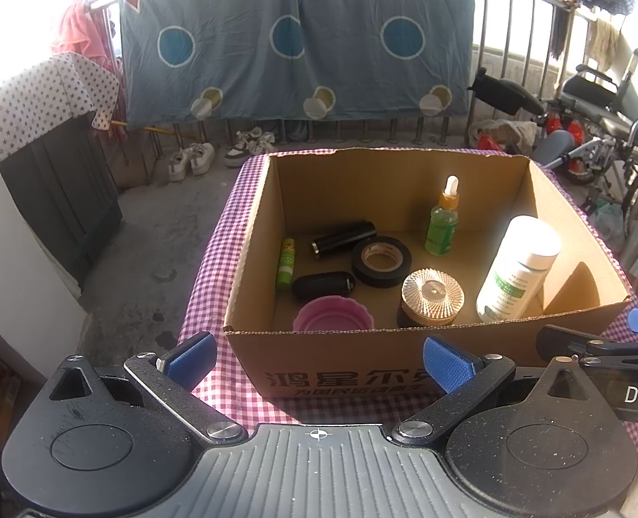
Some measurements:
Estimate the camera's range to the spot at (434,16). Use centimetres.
105.1 cm
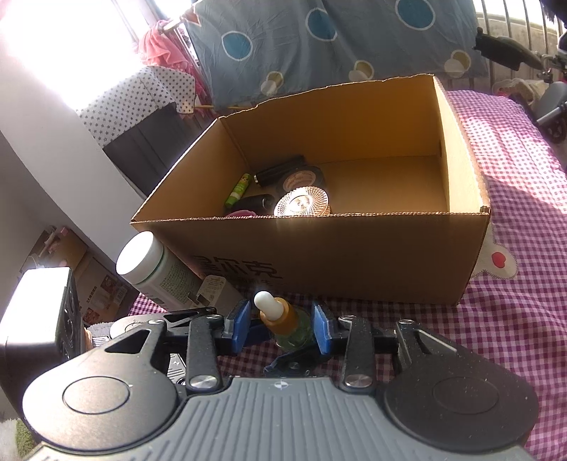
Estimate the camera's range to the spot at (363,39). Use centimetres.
101.1 cm
